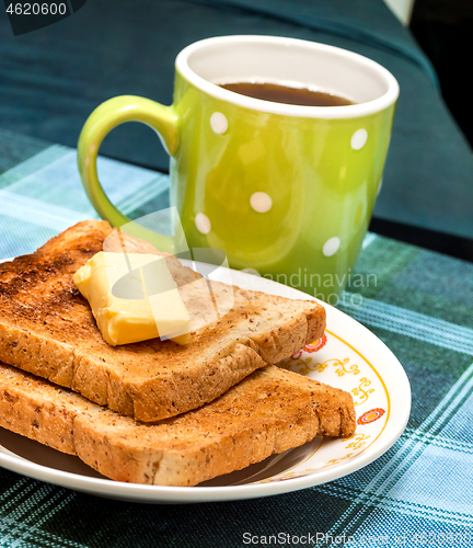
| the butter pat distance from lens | 11.9 in. |
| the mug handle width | 1.4 in. |
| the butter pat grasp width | 1.3 in. |
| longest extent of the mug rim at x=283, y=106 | 3.2 in. |
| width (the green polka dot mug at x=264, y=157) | 3.5 in. |
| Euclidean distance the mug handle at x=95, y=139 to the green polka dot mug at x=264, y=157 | 2.5 in. |
